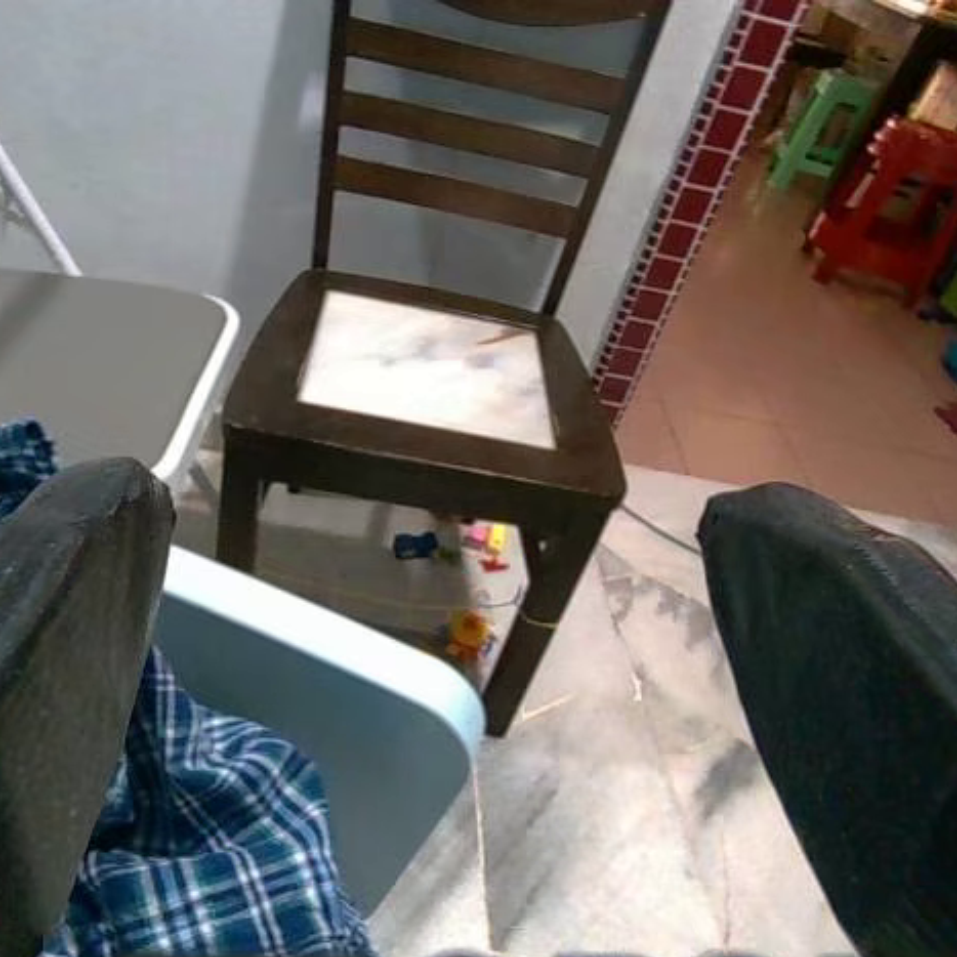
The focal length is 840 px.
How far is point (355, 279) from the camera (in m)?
1.096
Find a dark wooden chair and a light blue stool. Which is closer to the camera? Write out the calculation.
Dark wooden chair: at (437, 369), depth ≈ 96.3 cm
Light blue stool: at (296, 652), depth ≈ 35.8 cm
Comparison: 35.8 < 96.3
Closer: light blue stool
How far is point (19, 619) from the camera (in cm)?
6.5
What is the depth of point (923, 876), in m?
0.067
